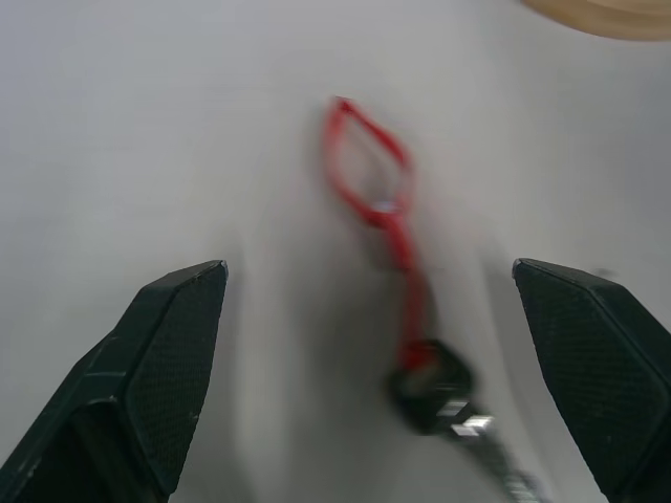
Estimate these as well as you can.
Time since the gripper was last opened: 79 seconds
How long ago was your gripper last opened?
My gripper was last opened 79 seconds ago.
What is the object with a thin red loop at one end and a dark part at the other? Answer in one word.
Keychain
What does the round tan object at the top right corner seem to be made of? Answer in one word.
Wood
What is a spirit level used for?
A spirit level is used to check whether a surface is perfectly horizontal or vertical.
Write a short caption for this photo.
Red-looped item between dark gripper fingers
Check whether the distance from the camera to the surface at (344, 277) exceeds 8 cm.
yep
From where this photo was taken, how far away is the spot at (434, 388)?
10.6 cm
